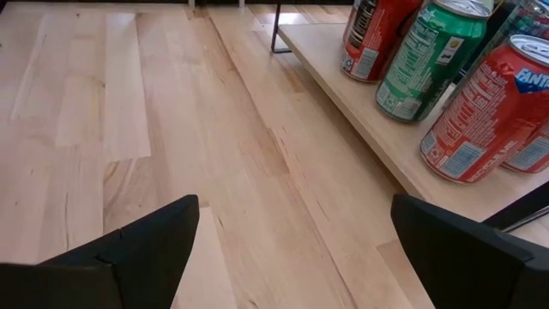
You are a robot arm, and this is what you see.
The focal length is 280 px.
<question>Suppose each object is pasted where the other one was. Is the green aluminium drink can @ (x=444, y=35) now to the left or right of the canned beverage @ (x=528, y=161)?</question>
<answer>right</answer>
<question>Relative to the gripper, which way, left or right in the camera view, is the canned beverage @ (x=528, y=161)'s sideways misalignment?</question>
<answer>right</answer>
